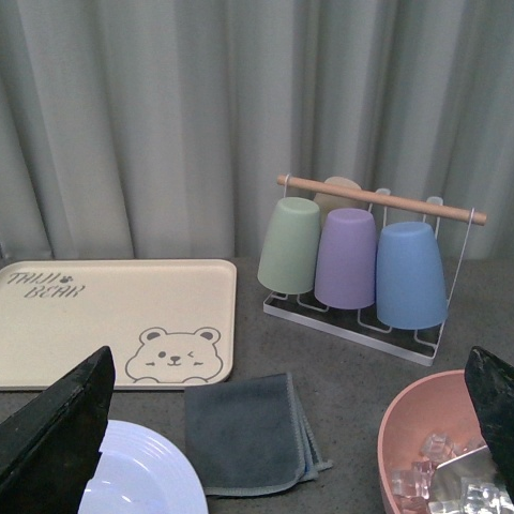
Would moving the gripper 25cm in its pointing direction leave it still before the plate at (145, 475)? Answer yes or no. No.
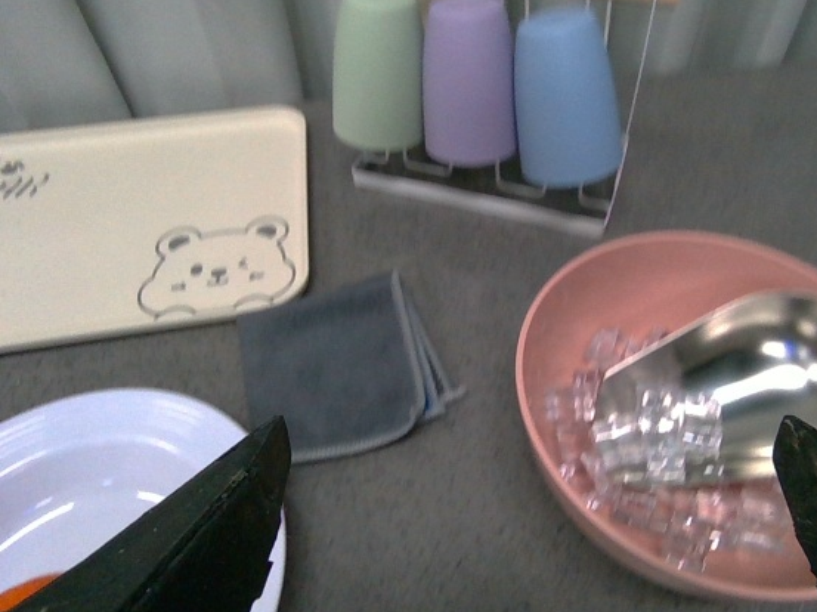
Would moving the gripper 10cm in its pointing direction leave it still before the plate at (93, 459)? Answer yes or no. Yes.
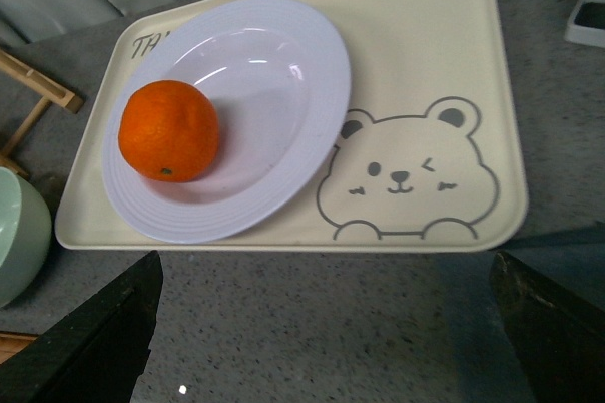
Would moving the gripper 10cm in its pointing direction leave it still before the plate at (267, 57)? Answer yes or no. Yes.
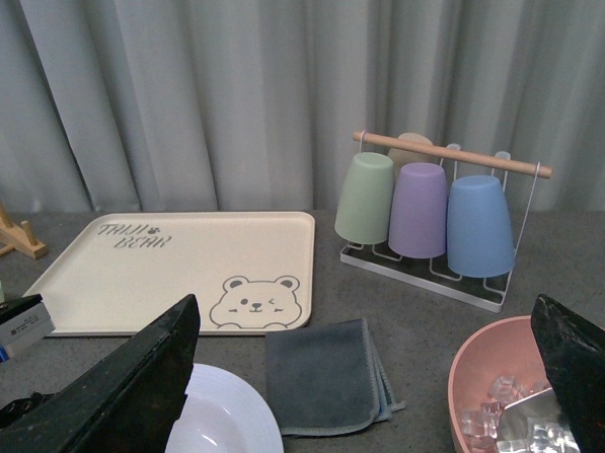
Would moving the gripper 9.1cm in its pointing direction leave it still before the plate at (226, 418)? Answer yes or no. Yes.
